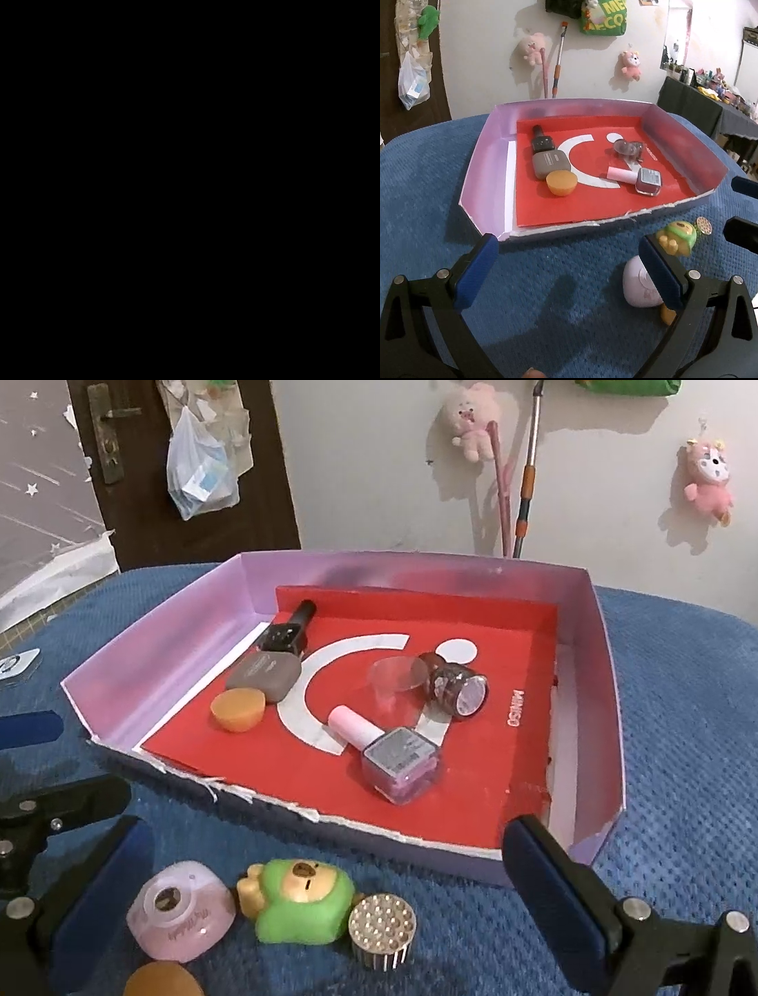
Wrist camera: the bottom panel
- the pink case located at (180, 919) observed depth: 146 millimetres
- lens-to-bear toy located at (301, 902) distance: 147 millimetres
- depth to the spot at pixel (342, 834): 181 millimetres
